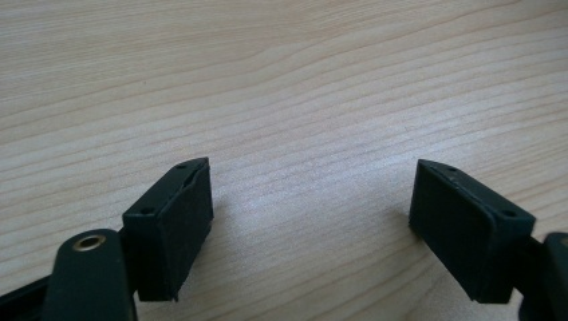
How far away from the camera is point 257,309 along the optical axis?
91mm

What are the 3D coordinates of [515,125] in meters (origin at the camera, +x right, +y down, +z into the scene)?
(0.101, -0.016, 0.126)

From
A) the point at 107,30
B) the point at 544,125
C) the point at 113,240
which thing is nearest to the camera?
the point at 113,240

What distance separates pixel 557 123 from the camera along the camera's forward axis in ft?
0.415

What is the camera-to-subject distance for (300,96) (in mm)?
133

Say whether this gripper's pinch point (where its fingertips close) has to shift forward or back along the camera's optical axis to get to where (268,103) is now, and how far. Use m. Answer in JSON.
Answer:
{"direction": "forward", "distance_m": 0.018}

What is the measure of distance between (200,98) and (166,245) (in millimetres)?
85

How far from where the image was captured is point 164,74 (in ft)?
0.458

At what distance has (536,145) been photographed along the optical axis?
0.397ft

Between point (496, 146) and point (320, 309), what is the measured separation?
98 mm

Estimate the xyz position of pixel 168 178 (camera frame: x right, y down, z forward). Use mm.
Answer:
(-31, 5, 77)

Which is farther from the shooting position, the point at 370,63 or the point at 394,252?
the point at 370,63

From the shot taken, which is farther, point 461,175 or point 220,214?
point 220,214

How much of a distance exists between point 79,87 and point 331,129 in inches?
4.66

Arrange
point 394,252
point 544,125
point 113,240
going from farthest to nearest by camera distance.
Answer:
point 544,125 → point 394,252 → point 113,240

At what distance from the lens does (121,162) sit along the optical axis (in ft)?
0.382

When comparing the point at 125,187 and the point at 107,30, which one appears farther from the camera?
the point at 107,30

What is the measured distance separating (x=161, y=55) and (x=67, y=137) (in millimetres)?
57

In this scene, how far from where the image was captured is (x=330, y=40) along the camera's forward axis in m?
0.152

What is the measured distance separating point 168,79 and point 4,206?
0.262 feet

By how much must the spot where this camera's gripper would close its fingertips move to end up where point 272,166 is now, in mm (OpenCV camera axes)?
(-14, -5, 3)

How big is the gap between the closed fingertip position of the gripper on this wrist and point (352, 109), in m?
0.041

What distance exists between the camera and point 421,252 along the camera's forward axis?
10.0cm

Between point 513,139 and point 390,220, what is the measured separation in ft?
0.224

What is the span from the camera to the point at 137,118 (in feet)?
0.416

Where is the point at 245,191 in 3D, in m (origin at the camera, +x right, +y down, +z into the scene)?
(-0.015, 0.012, 0.111)

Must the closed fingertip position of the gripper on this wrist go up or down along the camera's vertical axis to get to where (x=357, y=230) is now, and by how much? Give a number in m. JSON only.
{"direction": "down", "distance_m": 0.018}
